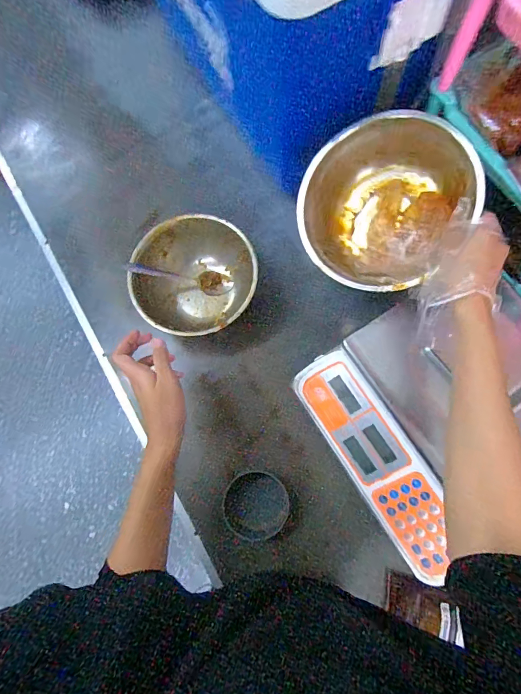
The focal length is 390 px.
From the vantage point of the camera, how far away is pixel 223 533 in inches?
20.89

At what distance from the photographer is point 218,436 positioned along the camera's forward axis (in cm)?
58.4

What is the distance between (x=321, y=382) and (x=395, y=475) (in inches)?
6.00

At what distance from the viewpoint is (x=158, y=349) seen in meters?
0.436

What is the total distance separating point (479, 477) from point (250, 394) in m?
0.337

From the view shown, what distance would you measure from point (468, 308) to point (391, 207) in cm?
20.3

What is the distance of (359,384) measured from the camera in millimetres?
517

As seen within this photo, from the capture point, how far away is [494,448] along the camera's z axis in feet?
1.134

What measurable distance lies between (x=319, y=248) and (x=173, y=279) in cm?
25.4

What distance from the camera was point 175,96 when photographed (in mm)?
697

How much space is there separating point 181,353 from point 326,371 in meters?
0.226

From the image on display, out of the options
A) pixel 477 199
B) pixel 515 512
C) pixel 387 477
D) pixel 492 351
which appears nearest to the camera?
pixel 515 512

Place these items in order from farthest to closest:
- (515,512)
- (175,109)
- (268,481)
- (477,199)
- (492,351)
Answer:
(175,109) > (268,481) > (477,199) > (492,351) > (515,512)

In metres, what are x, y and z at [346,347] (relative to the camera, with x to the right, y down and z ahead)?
(0.113, 0.000, 0.511)

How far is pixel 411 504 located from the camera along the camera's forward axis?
49.6cm

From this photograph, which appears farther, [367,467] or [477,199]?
[367,467]

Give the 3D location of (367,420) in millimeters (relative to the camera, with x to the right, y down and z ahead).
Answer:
(142, 98, 512)

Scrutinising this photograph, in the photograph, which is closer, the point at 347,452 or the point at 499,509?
the point at 499,509

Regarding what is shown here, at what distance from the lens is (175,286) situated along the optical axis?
64.0cm

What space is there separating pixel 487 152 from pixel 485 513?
40.2 cm

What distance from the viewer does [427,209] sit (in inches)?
19.73

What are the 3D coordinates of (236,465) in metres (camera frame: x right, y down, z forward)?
(-0.036, 0.174, 0.568)

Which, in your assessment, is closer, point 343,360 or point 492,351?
point 492,351
